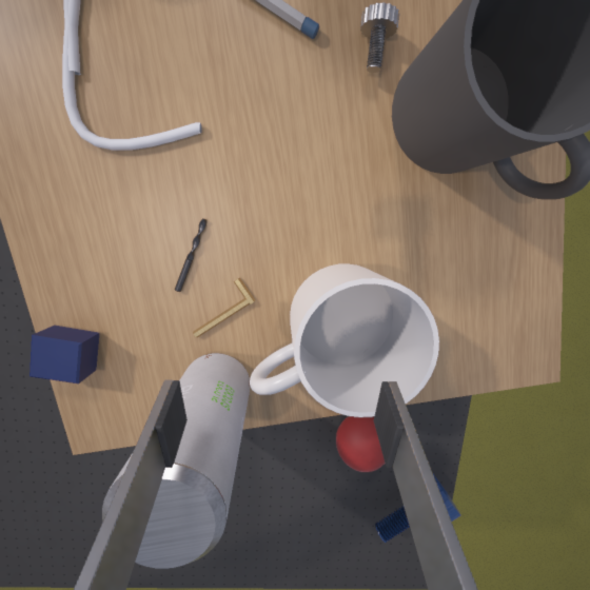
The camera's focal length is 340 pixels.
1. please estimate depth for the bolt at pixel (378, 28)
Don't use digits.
two hundred fourteen millimetres
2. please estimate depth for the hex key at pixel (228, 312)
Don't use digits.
two hundred fifty-seven millimetres
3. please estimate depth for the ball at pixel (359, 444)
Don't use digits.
two hundred forty-seven millimetres
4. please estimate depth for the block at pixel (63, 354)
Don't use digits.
two hundred thirty-five millimetres
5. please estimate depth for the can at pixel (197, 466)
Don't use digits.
one hundred forty-five millimetres
